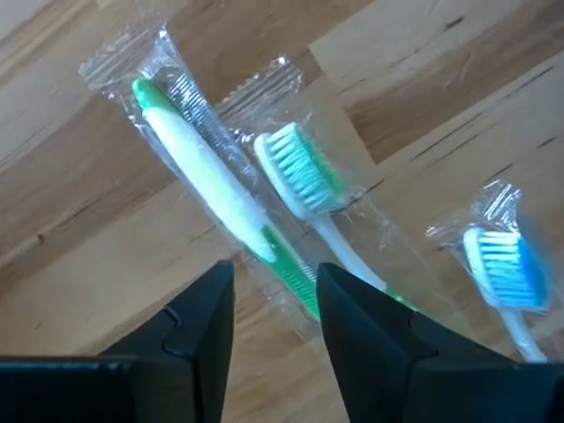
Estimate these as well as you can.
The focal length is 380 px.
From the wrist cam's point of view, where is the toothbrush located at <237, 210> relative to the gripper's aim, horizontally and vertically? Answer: 1.0 cm left, then 1.5 cm up.
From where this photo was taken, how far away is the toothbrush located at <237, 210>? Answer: 12.1 cm.
